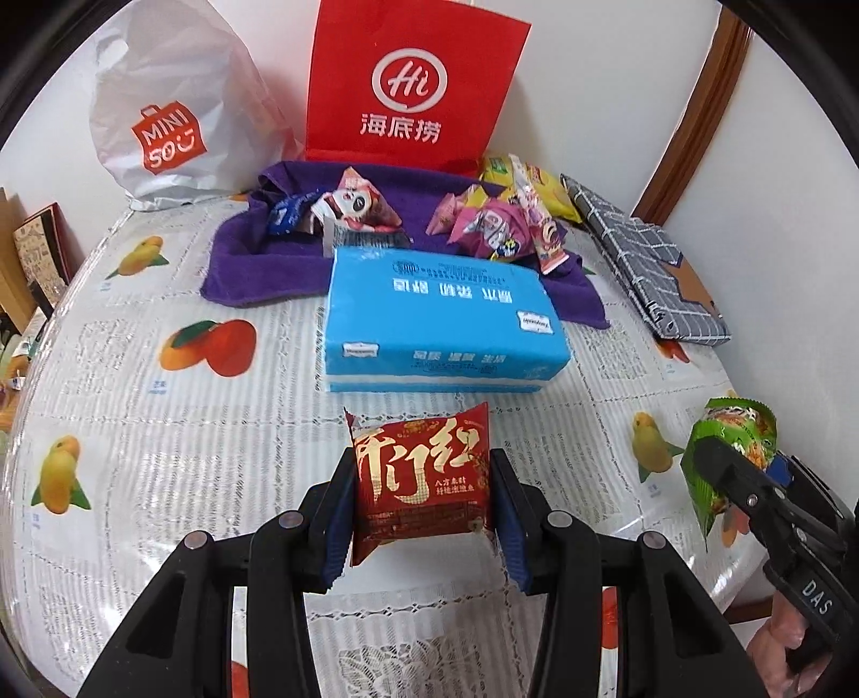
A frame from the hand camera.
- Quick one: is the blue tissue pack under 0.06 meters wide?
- No
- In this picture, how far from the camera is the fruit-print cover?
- 0.17 meters
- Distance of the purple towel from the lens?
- 0.21 meters
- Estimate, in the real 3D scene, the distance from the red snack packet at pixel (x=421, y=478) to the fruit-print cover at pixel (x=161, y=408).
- 0.20 meters
